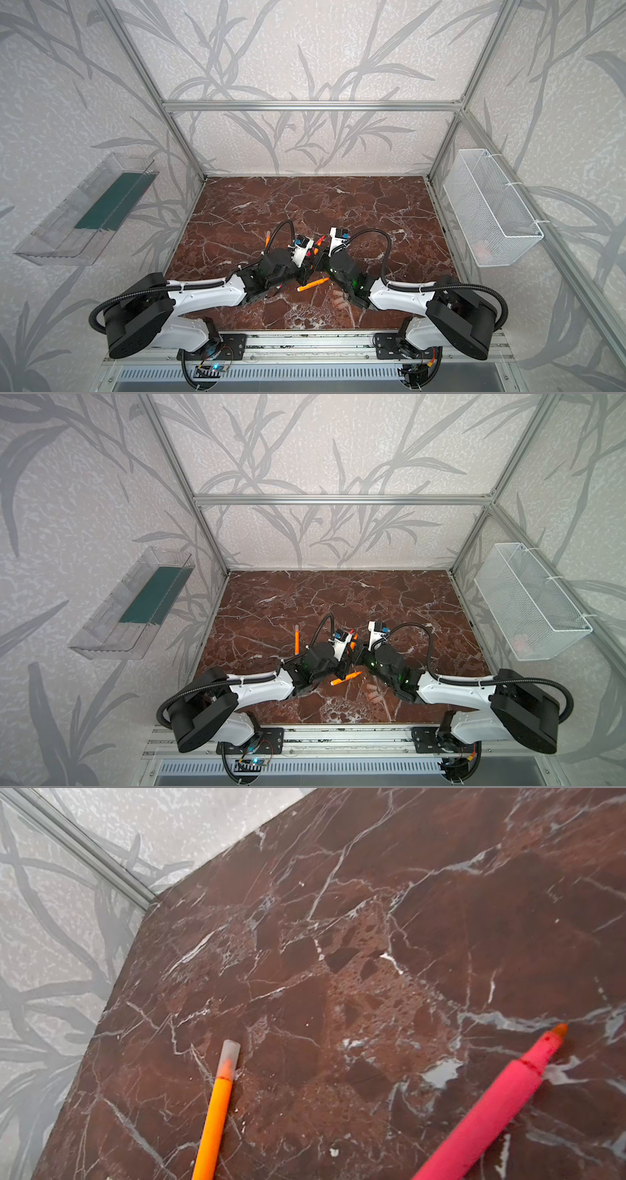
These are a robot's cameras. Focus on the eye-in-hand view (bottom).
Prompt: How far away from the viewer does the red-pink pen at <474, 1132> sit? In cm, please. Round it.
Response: 21 centimetres

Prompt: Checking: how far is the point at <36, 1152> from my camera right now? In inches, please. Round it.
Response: 22 inches

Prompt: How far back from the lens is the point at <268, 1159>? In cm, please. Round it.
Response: 29 centimetres

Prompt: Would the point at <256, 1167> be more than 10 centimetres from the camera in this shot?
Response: Yes

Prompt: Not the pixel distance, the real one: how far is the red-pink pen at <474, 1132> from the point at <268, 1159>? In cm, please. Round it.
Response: 14 centimetres

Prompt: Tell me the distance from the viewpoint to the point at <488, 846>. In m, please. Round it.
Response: 0.32 metres

